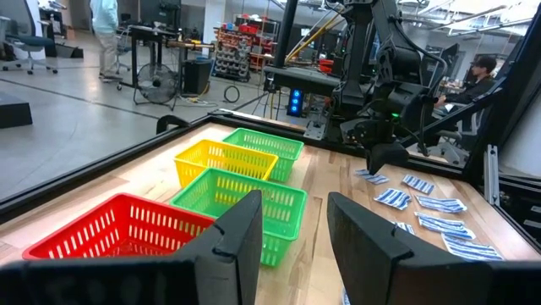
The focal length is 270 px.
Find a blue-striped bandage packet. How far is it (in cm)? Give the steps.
Position in the image: (395, 198)
Edge pixels: (382, 193), (407, 202)
Apparent size = √((407 − 382)² + (202 − 193)²) = 27 px
Real size ≈ 5.1 cm
Depth = focal length × real size / apparent size = 270 × 5.1 / 27 = 51.0 cm
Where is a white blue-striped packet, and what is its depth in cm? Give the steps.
Position in the image: (472, 251)
Edge pixels: (445, 244), (502, 259)
Apparent size = √((502 − 445)² + (259 − 244)²) = 59 px
Real size ≈ 8.7 cm
Depth = focal length × real size / apparent size = 270 × 8.7 / 59 = 39.8 cm
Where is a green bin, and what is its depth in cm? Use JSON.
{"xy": [216, 190], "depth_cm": 43.2}
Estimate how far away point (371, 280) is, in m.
0.070
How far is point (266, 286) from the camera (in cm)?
31.3
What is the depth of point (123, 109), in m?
3.007
